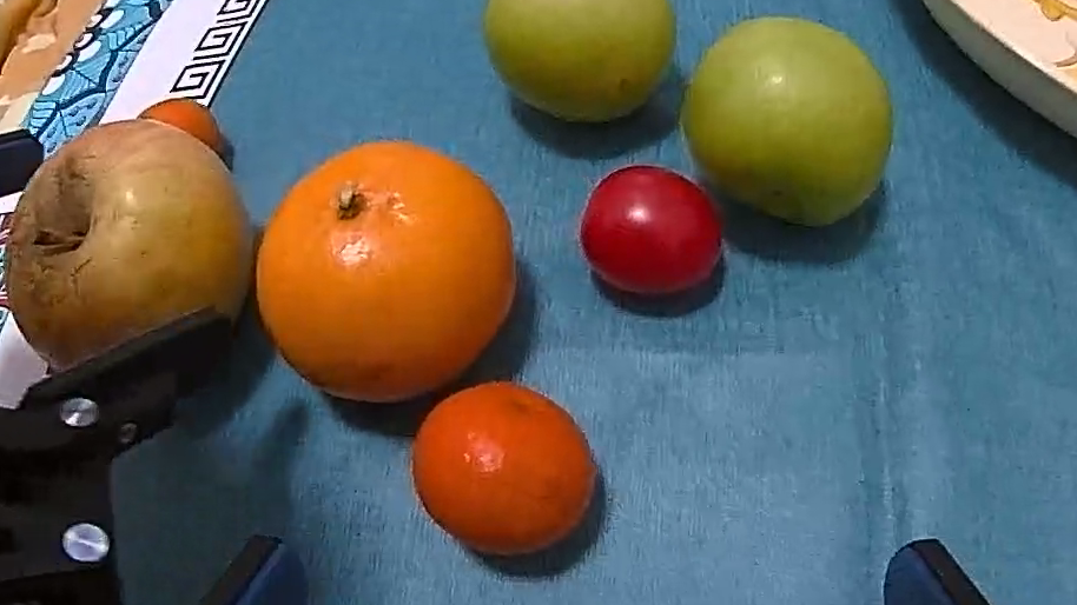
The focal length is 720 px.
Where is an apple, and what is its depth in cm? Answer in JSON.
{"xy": [579, 17], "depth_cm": 17.3}
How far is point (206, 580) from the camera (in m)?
0.16
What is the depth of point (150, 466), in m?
0.17
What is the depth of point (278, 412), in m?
0.18
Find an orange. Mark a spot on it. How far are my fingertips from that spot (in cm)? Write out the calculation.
Where the fingertips would meet: at (596, 547), depth ≈ 12.9 cm
Orange: at (383, 261), depth ≈ 14.1 cm
Ahead = object depth - fingertip depth = 14.1 - 12.9 = 1.2 cm
Right of the fingertips ≈ -4.3 cm
Down from the fingertips ≈ -5.4 cm
Distance = sqrt(ahead^2 + right^2 + down^2) = sqrt(1.2^2 + (-4.3)^2 + (-5.4)^2) = 7.0 cm
